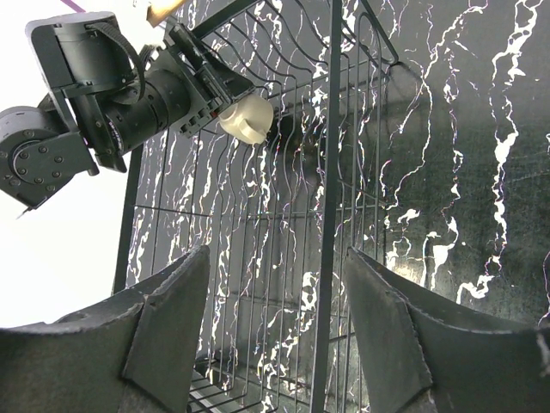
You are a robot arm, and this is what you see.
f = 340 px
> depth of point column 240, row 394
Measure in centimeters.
Depth: 45.8 cm.
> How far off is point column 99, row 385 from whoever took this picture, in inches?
2.4 in.
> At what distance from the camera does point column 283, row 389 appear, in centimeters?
It's 41.2 cm away.
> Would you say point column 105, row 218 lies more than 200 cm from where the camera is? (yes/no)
No
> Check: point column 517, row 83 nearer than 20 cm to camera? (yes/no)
No
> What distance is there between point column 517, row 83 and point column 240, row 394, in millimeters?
roughly 480 mm
